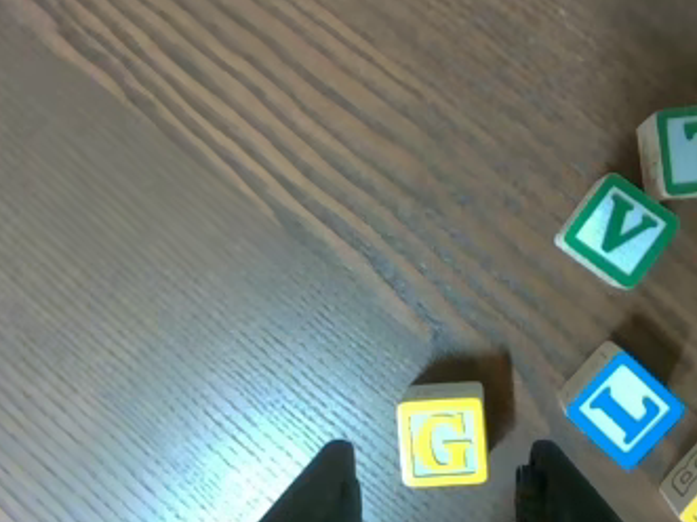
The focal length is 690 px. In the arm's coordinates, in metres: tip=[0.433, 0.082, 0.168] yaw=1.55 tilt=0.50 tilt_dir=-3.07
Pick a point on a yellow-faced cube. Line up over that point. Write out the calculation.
Yellow-faced cube: at (439, 413)
Spot straight below the gripper: (452, 344)
Error right in the image ≈ -0.005 m
Error up in the image ≈ -0.021 m
Image right, in the arm's axes = (cos(yaw), sin(yaw)) = (cos(1.55), sin(1.55)) = (0.021, 1.000)
Image up, in the arm's axes = (-sin(yaw), cos(yaw)) = (-1.000, 0.021)
Move = error right × image right + error up × image up = -0.005 × (0.021, 1.000) + (-0.021) × (-1.000, 0.021) = (0.021, -0.005) m
New position = tip + move = (0.433, 0.082) + (0.021, -0.005) = (0.454, 0.077) m
Distance to move = √(0.021² + (-0.005)²) = 0.022 m
Lined up before moving (within 0.02 m)? 0.022 ≥ 0.02, so no
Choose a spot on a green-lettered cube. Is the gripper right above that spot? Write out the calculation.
Green-lettered cube: at (618, 234)
Spot straight below the gripper: (452, 344)
Error right in the image ≈ 0.057 m
Error up in the image ≈ 0.041 m
Image right, in the arm's axes = (cos(yaw), sin(yaw)) = (cos(1.55), sin(1.55)) = (0.021, 1.000)
Image up, in the arm's axes = (-sin(yaw), cos(yaw)) = (-1.000, 0.021)
Move = error right × image right + error up × image up = 0.057 × (0.021, 1.000) + 0.041 × (-1.000, 0.021) = (-0.040, 0.058) m
New position = tip + move = (0.433, 0.082) + (-0.040, 0.058) = (0.393, 0.140) m
Distance to move = √((-0.040)² + 0.058²) = 0.070 m
Lined up (within 0.02 m)? 0.070 ≥ 0.02, so no
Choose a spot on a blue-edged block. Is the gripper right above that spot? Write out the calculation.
Blue-edged block: at (622, 407)
Spot straight below the gripper: (452, 344)
Error right in the image ≈ 0.058 m
Error up in the image ≈ -0.018 m
Image right, in the arm's axes = (cos(yaw), sin(yaw)) = (cos(1.55), sin(1.55)) = (0.021, 1.000)
Image up, in the arm's axes = (-sin(yaw), cos(yaw)) = (-1.000, 0.021)
Move = error right × image right + error up × image up = 0.058 × (0.021, 1.000) + (-0.018) × (-1.000, 0.021) = (0.019, 0.058) m
New position = tip + move = (0.433, 0.082) + (0.019, 0.058) = (0.452, 0.140) m
Distance to move = √(0.019² + 0.058²) = 0.061 m
Lined up (within 0.02 m)? 0.061 ≥ 0.02, so no
